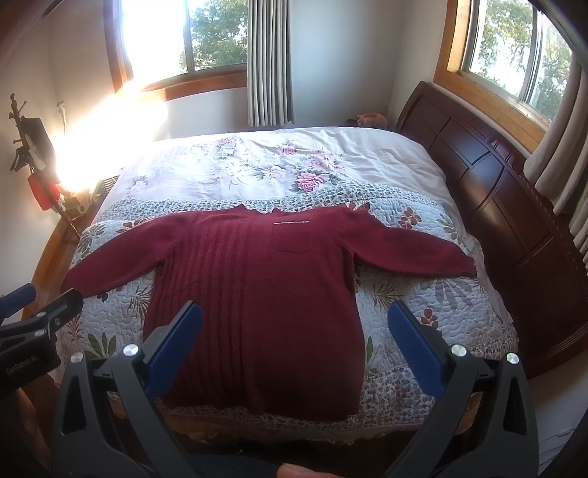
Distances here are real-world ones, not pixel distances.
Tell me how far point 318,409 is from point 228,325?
24.1 centimetres

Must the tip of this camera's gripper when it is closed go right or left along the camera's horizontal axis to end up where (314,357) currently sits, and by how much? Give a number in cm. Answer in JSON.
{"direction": "right", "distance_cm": 3.0}

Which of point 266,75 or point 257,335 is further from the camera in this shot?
point 266,75

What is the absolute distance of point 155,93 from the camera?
1.431 metres

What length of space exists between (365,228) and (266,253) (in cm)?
26.6

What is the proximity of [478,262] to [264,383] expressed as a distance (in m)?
0.865

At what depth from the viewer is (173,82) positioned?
4.717ft

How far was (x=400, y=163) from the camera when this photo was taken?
39.31 inches

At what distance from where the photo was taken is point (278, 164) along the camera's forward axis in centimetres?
109.2

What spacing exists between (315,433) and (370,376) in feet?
0.633

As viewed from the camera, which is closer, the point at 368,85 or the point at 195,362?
the point at 195,362

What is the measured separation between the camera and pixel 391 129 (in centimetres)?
173.2

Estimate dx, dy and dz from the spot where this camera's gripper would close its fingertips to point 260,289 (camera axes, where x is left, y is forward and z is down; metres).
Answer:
(0.069, 0.291, 0.056)

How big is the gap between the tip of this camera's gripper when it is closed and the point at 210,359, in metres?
0.317

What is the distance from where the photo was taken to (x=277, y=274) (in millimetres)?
443

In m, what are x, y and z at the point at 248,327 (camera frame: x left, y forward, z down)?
(0.084, 0.372, 0.154)

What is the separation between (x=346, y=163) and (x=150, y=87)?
1.986m

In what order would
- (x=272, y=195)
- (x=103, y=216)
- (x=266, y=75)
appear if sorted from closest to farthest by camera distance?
(x=103, y=216) < (x=272, y=195) < (x=266, y=75)

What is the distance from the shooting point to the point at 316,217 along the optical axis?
22.20 inches

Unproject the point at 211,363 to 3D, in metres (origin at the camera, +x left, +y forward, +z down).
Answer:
(0.152, 0.339, 0.220)

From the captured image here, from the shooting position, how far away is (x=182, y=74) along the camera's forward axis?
1.445 m

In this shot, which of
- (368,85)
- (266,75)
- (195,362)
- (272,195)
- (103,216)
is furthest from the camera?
(368,85)

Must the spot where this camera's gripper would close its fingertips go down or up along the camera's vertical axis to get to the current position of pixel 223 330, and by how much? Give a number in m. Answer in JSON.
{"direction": "down", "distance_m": 0.125}

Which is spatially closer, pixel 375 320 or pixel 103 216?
pixel 375 320

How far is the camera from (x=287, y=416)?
36.3 centimetres

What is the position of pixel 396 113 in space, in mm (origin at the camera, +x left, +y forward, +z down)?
(-899, 1635, -1138)

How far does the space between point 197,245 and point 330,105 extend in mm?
1831
